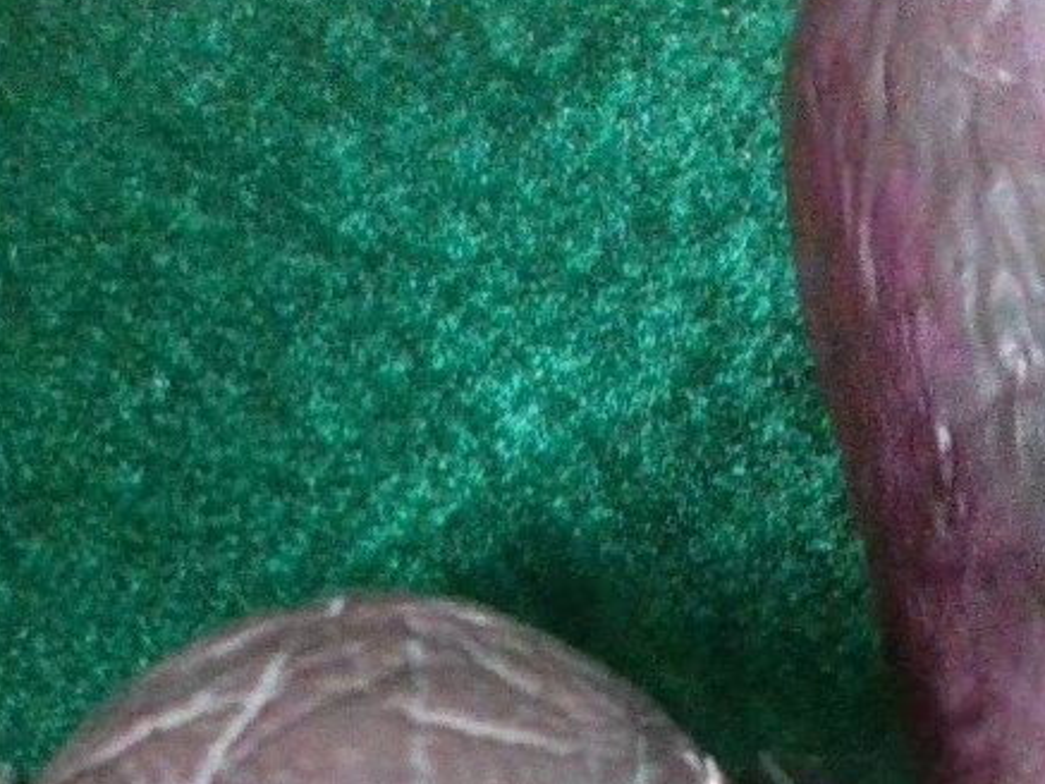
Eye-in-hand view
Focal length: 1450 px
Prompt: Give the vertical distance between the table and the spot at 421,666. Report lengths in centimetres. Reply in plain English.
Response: It's 8.2 cm up.

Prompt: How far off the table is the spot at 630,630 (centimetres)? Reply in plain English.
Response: Its height is 0.0 cm.

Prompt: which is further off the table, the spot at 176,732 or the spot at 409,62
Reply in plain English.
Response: The spot at 176,732 is higher.

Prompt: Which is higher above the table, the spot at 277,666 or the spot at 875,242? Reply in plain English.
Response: It's the spot at 277,666.

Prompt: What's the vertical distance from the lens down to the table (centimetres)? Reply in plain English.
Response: It's 17.0 cm up.

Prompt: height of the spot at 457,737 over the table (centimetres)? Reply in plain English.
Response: Its height is 8.6 cm.

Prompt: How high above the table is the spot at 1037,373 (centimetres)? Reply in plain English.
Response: Its height is 3.3 cm.

